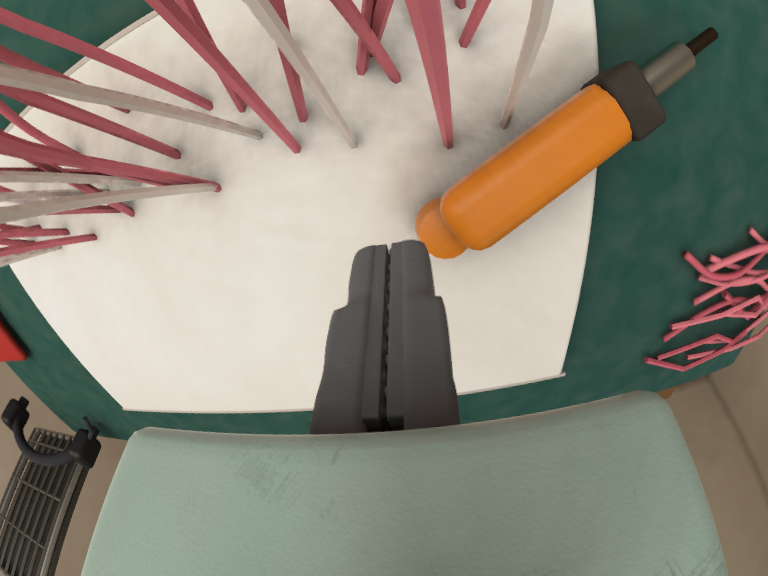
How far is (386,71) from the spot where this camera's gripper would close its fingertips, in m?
0.126

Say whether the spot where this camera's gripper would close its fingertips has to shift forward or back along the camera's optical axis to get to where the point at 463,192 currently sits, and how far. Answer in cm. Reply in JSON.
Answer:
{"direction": "forward", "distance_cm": 7.3}

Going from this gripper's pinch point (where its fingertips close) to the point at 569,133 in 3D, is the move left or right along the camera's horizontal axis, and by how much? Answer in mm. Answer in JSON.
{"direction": "right", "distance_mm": 107}

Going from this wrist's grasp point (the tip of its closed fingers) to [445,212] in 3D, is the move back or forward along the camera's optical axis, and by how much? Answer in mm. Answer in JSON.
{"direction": "forward", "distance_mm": 80}

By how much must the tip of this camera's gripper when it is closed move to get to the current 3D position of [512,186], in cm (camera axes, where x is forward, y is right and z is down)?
(6.4, 7.2, -3.7)

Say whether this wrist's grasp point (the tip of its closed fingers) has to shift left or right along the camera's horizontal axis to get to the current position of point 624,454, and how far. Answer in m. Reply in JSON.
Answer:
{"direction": "right", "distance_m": 0.024}

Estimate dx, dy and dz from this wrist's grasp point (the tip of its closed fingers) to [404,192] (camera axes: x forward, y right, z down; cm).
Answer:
(12.9, 1.2, -4.9)

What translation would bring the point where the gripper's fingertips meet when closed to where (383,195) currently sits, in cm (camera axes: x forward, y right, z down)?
(13.1, -0.4, -4.7)

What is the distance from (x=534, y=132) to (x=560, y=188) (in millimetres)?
38

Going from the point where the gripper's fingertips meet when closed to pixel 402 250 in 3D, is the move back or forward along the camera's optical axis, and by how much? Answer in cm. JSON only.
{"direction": "back", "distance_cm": 3.1}

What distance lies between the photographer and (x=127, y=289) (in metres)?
0.320

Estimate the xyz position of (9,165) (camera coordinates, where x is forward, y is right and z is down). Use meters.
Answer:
(0.215, -0.407, -0.133)

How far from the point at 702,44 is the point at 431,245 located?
0.283 m

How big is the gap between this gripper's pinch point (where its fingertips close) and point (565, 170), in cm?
12.8

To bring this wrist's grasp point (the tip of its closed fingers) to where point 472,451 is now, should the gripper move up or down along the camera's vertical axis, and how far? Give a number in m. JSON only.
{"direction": "down", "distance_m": 0.042}

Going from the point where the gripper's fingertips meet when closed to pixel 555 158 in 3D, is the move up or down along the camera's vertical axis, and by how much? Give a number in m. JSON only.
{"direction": "up", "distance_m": 0.054}

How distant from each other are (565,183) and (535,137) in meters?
0.034

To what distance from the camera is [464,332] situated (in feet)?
1.159

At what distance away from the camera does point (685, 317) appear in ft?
1.235

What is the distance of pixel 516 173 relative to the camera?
0.634ft
